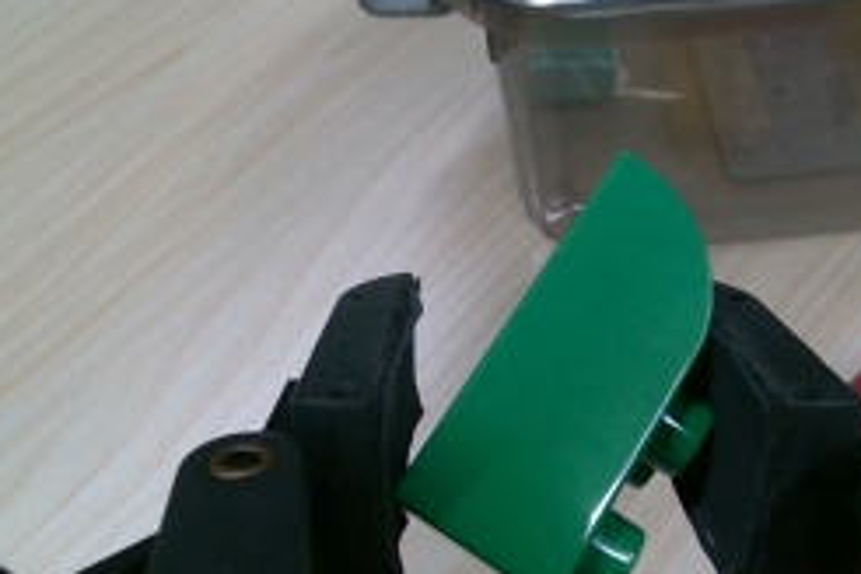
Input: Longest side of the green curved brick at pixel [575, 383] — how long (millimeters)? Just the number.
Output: 47
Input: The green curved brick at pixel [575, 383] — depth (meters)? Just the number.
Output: 0.09
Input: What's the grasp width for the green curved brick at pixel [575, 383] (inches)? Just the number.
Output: 1
